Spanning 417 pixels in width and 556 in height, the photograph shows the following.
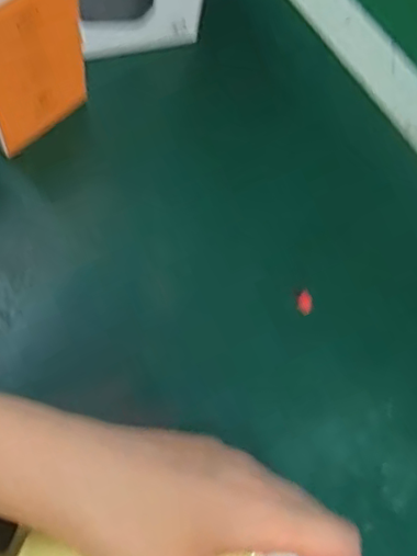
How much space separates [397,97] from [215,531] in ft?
1.010

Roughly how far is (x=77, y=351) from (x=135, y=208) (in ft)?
0.308

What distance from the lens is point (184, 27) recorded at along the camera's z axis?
41.8 centimetres

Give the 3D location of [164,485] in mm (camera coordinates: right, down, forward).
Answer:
(-17, 74, 235)

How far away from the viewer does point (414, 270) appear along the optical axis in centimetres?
39.4

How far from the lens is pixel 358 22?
1.474 feet

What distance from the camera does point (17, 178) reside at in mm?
387

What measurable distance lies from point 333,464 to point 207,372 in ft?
0.262

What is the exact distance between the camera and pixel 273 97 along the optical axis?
419 mm

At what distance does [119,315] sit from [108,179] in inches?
3.42

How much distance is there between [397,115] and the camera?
16.78 inches

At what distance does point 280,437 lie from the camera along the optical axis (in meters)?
0.352

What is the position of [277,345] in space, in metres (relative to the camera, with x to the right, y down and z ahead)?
(0.037, 0.038, 0.372)

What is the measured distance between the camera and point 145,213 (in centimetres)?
39.2

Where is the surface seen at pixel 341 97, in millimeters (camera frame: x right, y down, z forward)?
(82, -114, 418)

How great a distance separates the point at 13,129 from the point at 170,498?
0.233 metres

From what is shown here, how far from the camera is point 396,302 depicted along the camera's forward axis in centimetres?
38.5

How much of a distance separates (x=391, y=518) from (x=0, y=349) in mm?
219
